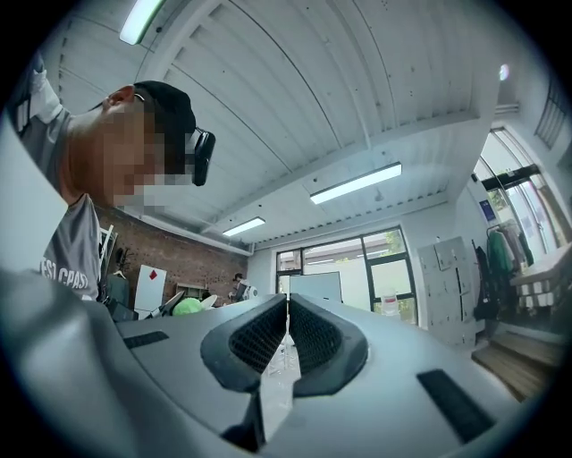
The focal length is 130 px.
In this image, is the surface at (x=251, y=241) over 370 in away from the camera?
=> No
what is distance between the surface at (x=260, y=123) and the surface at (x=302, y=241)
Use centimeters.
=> Close to 312.7 cm.
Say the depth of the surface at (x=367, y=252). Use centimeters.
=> It's 289.0 cm away.
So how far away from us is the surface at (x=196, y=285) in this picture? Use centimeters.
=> Estimated at 308.6 cm.
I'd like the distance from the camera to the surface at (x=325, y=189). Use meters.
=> About 1.657 m.
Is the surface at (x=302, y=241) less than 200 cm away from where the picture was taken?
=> No
